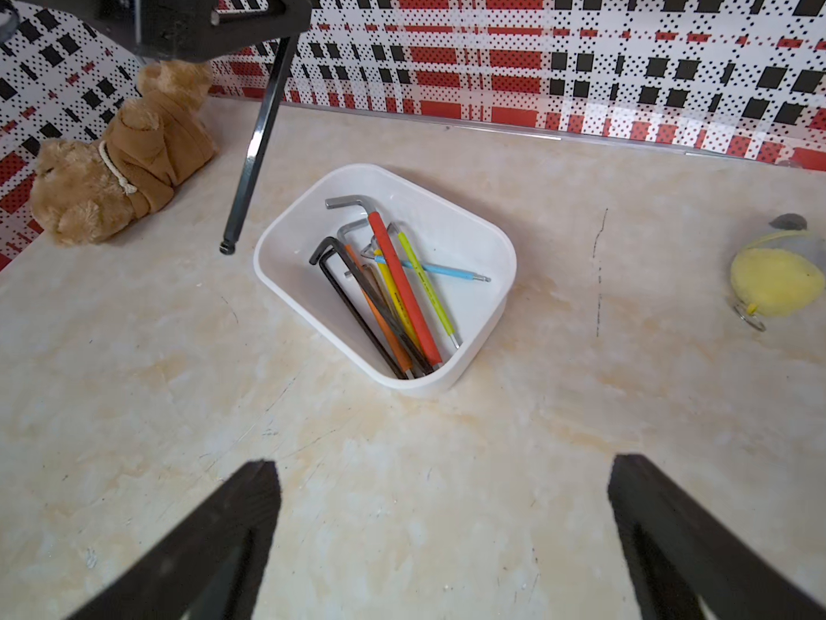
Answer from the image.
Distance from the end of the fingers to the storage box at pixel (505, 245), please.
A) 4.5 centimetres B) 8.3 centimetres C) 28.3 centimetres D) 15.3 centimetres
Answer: C
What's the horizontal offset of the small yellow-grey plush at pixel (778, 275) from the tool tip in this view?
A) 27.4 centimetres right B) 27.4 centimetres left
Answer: A
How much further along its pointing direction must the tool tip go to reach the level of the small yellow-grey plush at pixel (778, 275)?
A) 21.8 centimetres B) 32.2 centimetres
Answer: A
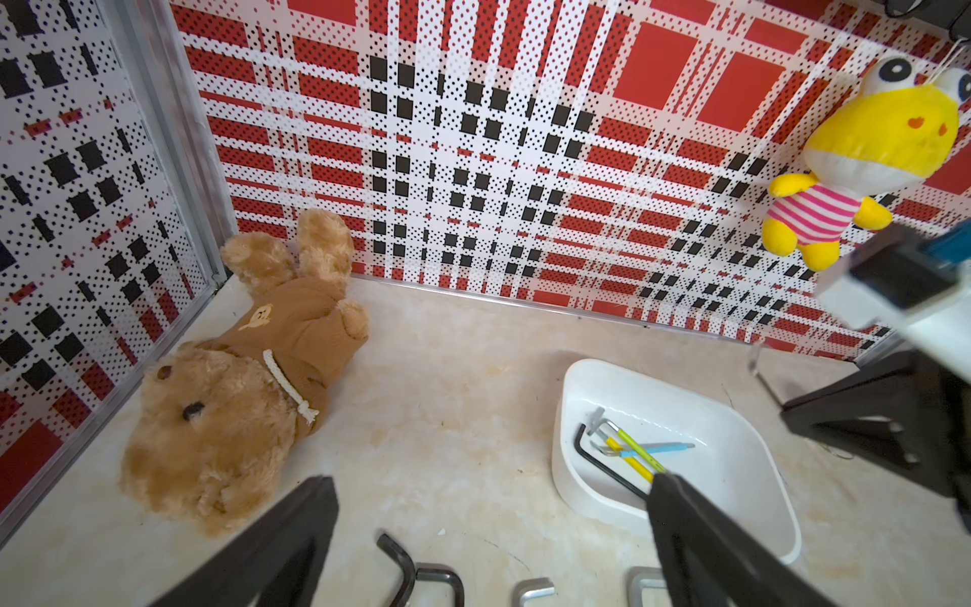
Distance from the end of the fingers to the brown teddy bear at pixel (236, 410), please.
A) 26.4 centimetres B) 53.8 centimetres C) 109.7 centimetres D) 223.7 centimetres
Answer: A
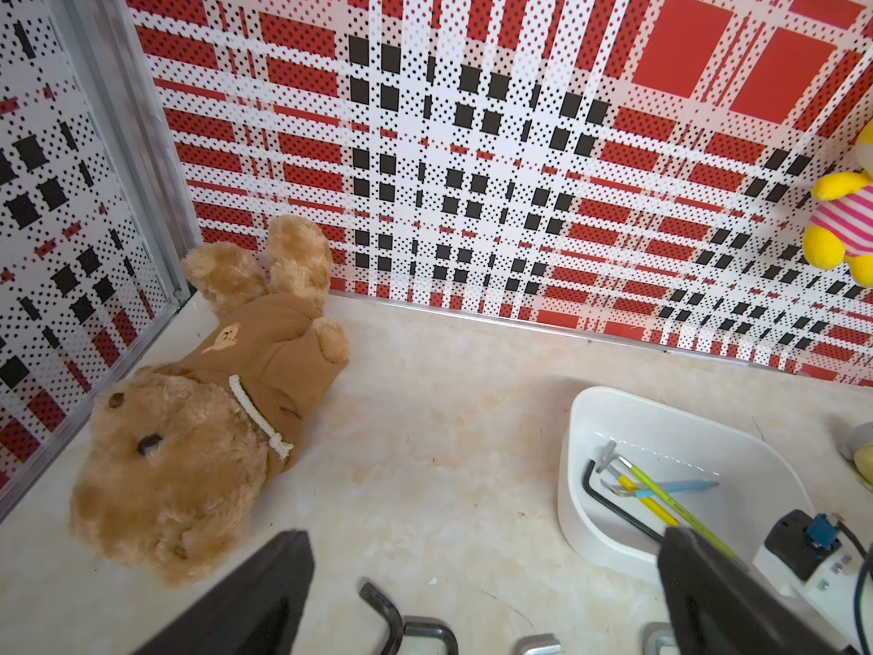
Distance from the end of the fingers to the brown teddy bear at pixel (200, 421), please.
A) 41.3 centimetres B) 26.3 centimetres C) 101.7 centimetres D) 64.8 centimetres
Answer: B
